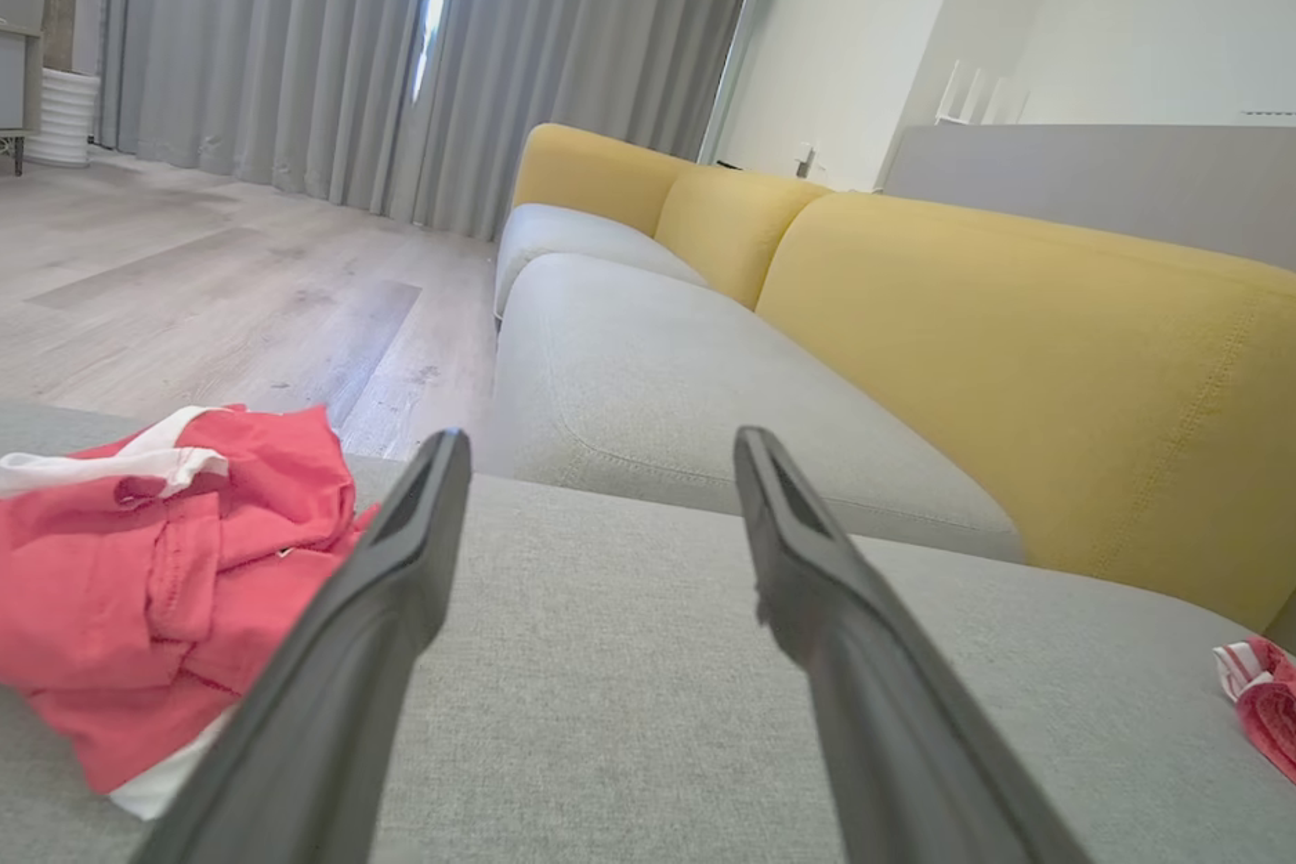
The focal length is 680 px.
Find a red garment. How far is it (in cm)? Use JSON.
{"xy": [115, 596], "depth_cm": 19.4}
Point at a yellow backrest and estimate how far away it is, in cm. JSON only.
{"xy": [1152, 384], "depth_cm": 68.3}
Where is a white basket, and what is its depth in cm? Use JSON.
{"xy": [72, 91], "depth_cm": 249.4}
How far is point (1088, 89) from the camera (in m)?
1.533
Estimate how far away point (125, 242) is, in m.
1.919
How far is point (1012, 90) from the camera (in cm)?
174.5
